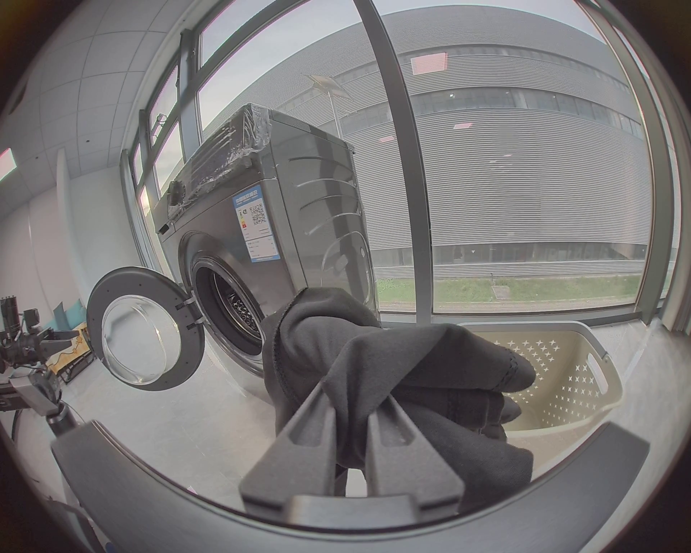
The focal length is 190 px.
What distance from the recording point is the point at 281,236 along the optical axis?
0.254m

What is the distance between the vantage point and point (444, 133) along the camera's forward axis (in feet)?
1.695

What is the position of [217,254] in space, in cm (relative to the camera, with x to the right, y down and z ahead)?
(-27.4, -4.5, 35.0)

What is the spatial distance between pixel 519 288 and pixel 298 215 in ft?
3.099

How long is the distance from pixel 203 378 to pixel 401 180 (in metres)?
1.384

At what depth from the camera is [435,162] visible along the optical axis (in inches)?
22.90

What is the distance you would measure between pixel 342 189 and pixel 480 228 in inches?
22.42

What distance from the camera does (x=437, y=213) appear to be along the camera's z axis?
66.7cm

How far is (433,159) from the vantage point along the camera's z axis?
0.578m

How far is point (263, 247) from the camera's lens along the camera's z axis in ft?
0.871

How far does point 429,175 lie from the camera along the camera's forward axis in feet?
2.006

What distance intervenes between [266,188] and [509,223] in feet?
2.671

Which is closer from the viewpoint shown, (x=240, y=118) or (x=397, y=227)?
(x=240, y=118)

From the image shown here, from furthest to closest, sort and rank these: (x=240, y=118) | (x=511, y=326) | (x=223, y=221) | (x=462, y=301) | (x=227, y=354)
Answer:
(x=462, y=301) → (x=227, y=354) → (x=511, y=326) → (x=223, y=221) → (x=240, y=118)

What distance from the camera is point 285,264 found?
26.5 centimetres

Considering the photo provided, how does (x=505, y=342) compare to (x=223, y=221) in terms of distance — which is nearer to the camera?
(x=223, y=221)

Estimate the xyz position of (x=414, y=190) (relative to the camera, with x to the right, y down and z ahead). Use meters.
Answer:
(0.234, -0.295, 0.594)

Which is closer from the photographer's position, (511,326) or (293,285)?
(293,285)

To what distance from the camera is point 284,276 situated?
0.273 metres

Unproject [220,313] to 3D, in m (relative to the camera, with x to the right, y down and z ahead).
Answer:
(-0.427, 0.128, 0.552)

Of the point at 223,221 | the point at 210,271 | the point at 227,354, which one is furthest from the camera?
the point at 227,354

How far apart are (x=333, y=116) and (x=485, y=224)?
0.773m

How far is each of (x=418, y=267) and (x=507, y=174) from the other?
0.495 meters
